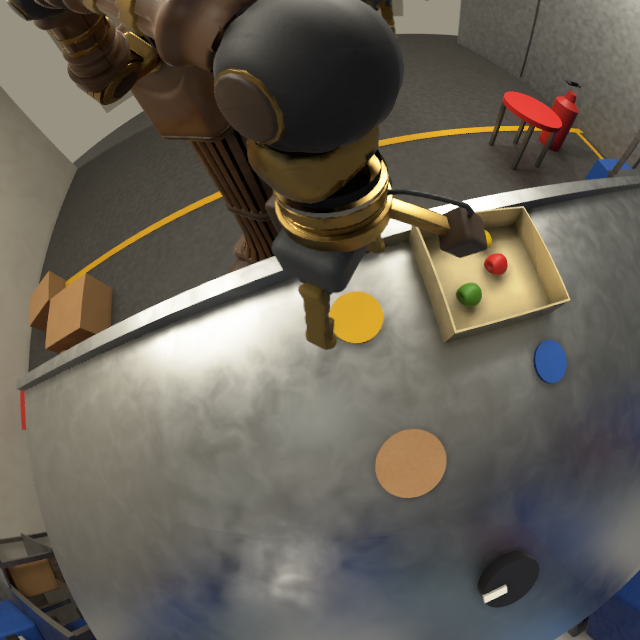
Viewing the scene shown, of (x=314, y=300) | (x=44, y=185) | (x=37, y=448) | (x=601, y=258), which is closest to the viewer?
(x=314, y=300)

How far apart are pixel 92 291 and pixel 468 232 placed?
2047mm

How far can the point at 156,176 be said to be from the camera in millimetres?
1976

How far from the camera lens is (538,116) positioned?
1029 mm

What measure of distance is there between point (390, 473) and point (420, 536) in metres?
0.12

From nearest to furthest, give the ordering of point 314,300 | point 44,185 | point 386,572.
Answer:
point 314,300 → point 386,572 → point 44,185

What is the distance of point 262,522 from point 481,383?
0.38 m

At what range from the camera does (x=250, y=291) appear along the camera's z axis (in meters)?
0.45

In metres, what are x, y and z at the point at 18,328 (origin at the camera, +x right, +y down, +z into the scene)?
(-2.970, 0.084, 1.589)

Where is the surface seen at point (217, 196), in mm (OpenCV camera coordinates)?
(-704, -848, 1703)

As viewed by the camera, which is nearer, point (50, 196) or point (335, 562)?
point (335, 562)

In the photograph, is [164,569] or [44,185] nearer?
[164,569]

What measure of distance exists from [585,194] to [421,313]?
0.56m

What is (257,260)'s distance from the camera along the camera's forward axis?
1.19 m

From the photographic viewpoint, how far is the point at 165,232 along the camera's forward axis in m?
1.70

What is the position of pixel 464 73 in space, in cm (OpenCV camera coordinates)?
(163.0, -278.1, 196.8)

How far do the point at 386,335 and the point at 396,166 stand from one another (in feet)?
5.23

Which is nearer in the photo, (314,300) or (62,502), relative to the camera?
(314,300)

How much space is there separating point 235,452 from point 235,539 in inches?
5.94

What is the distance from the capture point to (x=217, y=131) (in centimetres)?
47.2

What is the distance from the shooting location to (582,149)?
1.45 metres

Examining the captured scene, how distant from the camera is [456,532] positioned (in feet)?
0.94

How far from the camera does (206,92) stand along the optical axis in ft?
1.26
